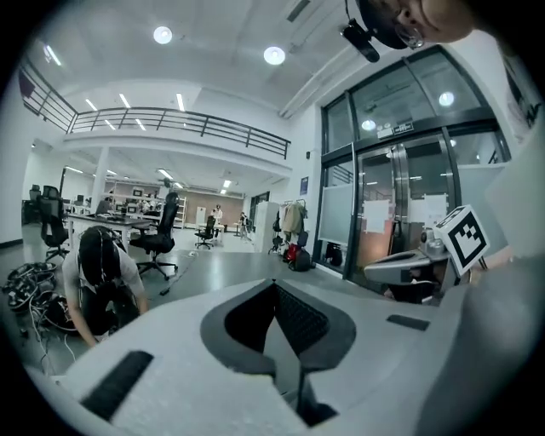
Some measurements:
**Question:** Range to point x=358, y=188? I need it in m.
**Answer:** 2.226

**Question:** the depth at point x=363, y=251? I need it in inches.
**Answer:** 80.4

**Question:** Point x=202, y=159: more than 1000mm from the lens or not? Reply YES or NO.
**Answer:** YES

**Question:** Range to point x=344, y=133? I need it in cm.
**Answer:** 259.6

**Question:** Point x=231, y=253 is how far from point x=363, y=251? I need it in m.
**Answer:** 3.096

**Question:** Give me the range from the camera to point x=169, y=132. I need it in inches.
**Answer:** 91.3

